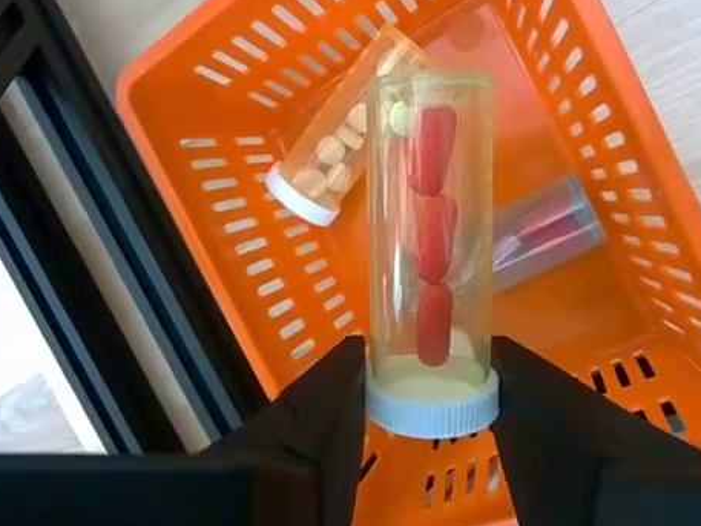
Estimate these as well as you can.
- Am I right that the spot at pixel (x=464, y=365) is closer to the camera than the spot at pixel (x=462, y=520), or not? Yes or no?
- Yes.
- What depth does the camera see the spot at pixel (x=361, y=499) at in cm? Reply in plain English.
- The depth of the spot at pixel (x=361, y=499) is 15.3 centimetres.
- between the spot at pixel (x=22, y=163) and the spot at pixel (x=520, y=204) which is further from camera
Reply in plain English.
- Comparing how far the spot at pixel (x=22, y=163) and the spot at pixel (x=520, y=204) are from the camera, the farther is the spot at pixel (x=22, y=163).
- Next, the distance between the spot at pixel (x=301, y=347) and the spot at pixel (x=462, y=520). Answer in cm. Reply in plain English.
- The distance separating the spot at pixel (x=301, y=347) and the spot at pixel (x=462, y=520) is roughly 6.9 centimetres.
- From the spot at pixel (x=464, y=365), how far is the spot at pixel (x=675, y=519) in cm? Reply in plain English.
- From the spot at pixel (x=464, y=365) to the spot at pixel (x=675, y=519) it is 4.6 centimetres.
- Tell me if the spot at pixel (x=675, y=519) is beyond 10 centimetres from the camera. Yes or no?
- No.
